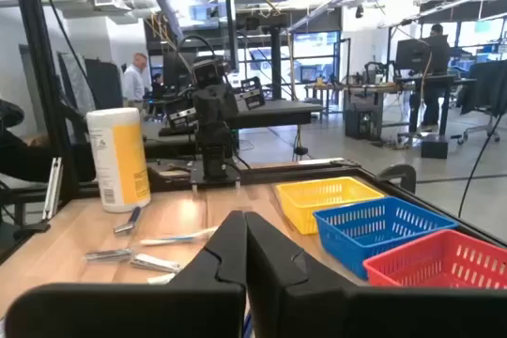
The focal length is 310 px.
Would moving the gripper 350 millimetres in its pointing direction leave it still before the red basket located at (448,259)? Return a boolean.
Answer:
False
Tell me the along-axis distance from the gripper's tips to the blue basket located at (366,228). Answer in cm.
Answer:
That'd be 33.1 centimetres.
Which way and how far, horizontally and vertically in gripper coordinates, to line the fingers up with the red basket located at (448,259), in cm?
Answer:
The sideways and vertical offset from the gripper's axis to the red basket located at (448,259) is 27.4 centimetres to the right and 17.9 centimetres down.
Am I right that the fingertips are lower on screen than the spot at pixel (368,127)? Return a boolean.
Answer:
True.
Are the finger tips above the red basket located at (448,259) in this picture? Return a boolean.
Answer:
True.
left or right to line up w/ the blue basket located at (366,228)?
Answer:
It's right for the blue basket located at (366,228).
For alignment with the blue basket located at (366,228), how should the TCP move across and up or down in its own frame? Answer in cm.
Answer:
To line the gripper up with the blue basket located at (366,228) in its own frame, it should move 22.6 centimetres to the right and 20.3 centimetres down.
